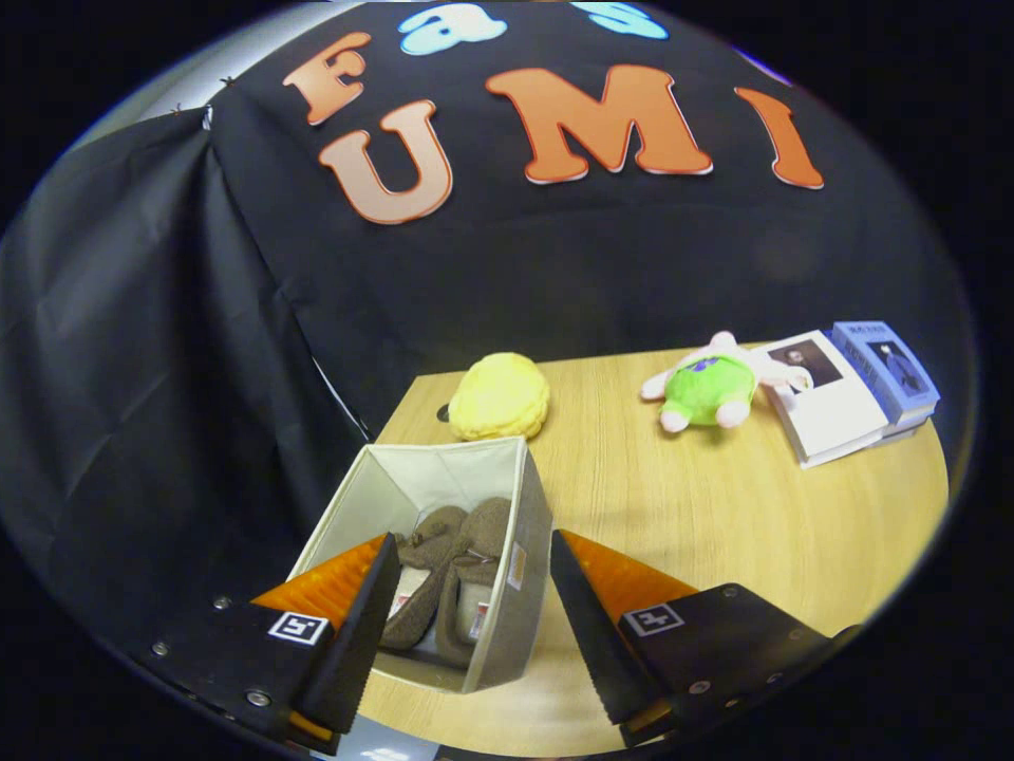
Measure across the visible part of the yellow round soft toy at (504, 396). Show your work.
Actual size ≈ 14.4 cm
Endpoints: (453, 396), (548, 396)
Size in the image = 548 - 453 = 95 px
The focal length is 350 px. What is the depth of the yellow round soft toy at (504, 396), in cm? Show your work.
Distance = focal length · actual size / size in the image = 350 · 14.4 / 95 = 53.1 cm
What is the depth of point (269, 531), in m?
0.699
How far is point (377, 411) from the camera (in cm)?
100.2
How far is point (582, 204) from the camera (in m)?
0.515
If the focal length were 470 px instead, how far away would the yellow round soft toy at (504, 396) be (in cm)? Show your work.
Distance = focal length · actual size / size in the image = 470 · 14.4 / 95 = 71.2 cm
